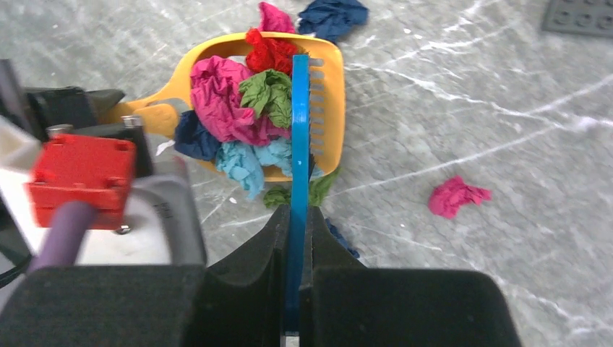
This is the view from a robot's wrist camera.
The depth at pixel [84, 34] is 29 cm.
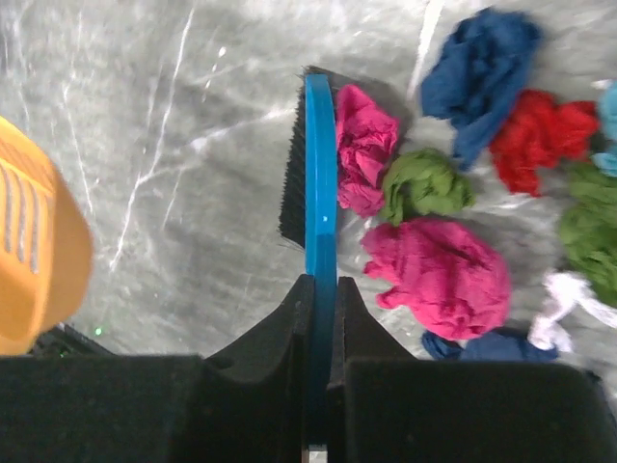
The depth at pixel [546, 54] is 15 cm.
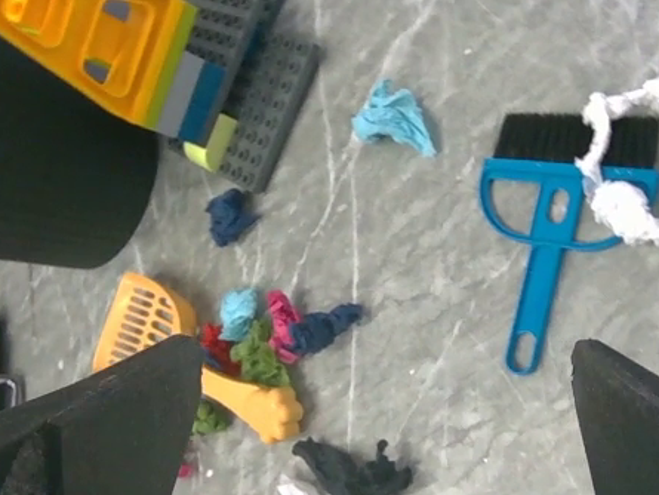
The depth at pixel [190, 14] is 49 cm.
